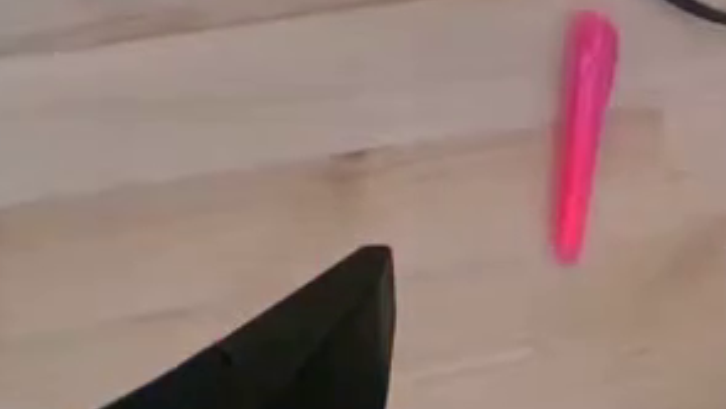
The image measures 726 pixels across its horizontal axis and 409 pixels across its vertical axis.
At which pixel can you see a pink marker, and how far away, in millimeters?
[582, 129], 253 millimeters

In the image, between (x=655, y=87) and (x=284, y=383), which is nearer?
(x=284, y=383)

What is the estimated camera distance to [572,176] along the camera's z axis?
0.260m

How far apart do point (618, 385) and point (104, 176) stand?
0.664ft

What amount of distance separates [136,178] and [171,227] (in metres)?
0.020

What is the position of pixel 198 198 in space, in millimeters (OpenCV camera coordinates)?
(-52, -3, 273)

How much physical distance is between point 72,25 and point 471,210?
136 mm

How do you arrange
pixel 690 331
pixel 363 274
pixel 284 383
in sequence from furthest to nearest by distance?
pixel 690 331, pixel 363 274, pixel 284 383

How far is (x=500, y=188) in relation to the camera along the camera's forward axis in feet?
0.885

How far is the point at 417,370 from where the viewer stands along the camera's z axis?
30.4 cm

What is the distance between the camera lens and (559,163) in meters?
0.265

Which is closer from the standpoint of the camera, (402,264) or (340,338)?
(340,338)

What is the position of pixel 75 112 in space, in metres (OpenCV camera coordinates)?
(-0.086, -0.029, 0.260)

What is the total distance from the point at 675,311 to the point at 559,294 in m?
0.047

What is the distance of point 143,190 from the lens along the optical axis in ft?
0.892

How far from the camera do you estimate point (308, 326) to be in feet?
0.267

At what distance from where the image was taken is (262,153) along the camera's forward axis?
0.266 metres

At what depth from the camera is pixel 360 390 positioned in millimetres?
89
